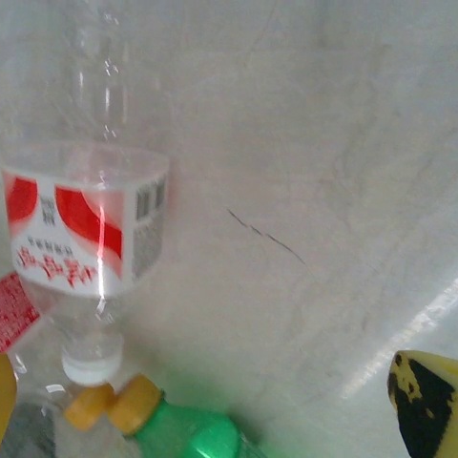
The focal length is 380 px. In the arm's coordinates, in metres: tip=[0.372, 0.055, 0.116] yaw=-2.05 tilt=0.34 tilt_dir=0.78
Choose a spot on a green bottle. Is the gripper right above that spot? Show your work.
Green bottle: pixel (190, 434)
Going straight down, the gripper lands at: (265, 232)
Gap right in the image ~ -0.030 m
Gap up in the image ~ -0.111 m
Image right, in the arm's axes = (cos(yaw), sin(yaw)) = (cos(-2.05), sin(-2.05)) = (-0.461, -0.887)
Image up, in the arm's axes = (-sin(yaw), cos(yaw)) = (0.887, -0.461)
Move = gap right * image right + gap up * image up = -0.030 * (-0.461, -0.887) + (-0.111) * (0.887, -0.461) = (-0.085, 0.078) m
New position = tip + move = (0.372, 0.055) + (-0.085, 0.078) = (0.287, 0.133) m
Length of the move = sqrt((-0.085)**2 + 0.078**2) = 0.115 m
Lined up (within 0.02 m)? 0.115 >= 0.02, so no
